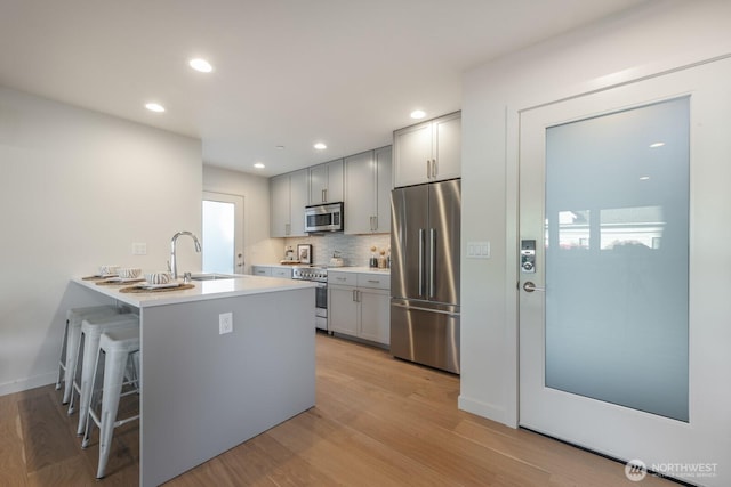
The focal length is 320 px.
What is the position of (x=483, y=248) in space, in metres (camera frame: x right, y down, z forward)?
(0.82, 0.03, 2.19)

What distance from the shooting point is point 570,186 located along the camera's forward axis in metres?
1.91

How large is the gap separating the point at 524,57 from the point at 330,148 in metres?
2.52

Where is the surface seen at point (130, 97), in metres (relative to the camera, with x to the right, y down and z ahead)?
(-1.99, -1.24, 2.68)

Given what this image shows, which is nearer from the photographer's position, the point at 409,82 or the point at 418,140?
the point at 409,82

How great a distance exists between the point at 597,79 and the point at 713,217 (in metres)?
0.92

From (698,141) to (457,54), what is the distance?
4.52 ft

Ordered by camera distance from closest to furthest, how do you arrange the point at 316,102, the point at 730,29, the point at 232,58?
the point at 730,29
the point at 232,58
the point at 316,102

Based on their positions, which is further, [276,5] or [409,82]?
[409,82]

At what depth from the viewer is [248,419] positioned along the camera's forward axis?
194cm

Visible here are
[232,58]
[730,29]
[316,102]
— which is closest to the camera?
[730,29]

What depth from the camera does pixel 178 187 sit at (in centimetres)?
353

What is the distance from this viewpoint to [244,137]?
365 centimetres

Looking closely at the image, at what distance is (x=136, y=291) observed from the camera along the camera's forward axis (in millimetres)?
1818

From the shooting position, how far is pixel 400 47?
201 centimetres

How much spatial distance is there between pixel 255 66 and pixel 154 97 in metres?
1.12

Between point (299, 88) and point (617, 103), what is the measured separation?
2.12 metres

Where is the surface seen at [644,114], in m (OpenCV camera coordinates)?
(1.49, -0.69, 1.69)

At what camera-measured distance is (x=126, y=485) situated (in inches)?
60.7

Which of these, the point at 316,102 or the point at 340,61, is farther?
the point at 316,102

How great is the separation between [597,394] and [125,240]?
405 cm

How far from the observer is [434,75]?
2346 millimetres

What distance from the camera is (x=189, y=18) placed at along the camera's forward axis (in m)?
1.75
